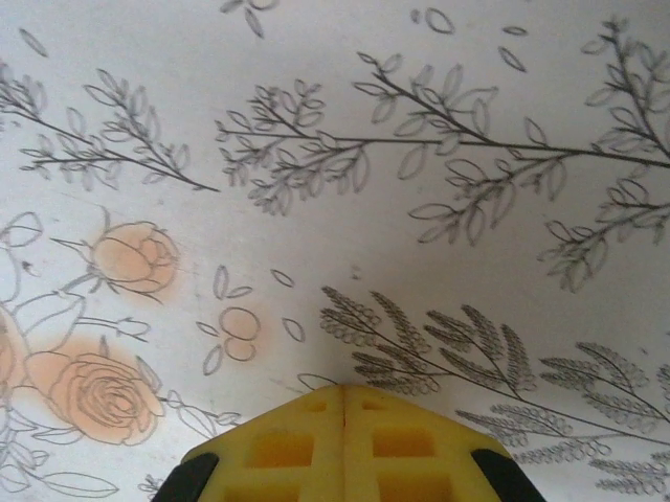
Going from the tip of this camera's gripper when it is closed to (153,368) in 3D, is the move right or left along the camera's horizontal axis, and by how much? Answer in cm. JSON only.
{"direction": "left", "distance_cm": 4.4}

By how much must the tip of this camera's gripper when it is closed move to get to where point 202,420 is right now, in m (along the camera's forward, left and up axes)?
(0.005, 0.034, -0.006)

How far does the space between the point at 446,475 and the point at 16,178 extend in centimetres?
9.8

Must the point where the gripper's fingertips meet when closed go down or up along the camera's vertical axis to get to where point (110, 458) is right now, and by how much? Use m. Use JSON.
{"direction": "down", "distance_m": 0.018}

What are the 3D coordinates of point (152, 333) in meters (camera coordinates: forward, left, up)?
(0.092, 0.042, -0.019)

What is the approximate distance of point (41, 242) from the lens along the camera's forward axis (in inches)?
3.44

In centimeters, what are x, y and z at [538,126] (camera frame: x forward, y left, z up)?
(7.2, -3.6, 2.2)

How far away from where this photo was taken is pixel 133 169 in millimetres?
81

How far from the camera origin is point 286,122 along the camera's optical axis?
0.08 metres

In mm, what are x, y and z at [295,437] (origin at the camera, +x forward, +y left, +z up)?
(71, 7, -33)

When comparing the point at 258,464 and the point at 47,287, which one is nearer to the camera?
the point at 258,464

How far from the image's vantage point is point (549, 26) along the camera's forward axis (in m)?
0.07

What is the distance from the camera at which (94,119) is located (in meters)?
0.08

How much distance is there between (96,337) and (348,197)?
0.219ft

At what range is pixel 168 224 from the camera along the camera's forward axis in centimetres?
8.4

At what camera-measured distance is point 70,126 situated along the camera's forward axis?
7.9 cm

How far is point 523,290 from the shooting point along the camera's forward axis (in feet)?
0.27

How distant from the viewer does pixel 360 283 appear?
8.4cm

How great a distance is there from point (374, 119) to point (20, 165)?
7.2 cm

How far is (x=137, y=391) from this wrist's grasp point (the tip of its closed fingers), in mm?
50

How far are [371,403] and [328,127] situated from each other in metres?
0.05

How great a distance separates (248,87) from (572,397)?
3.66 inches

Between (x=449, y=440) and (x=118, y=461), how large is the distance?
8.8cm
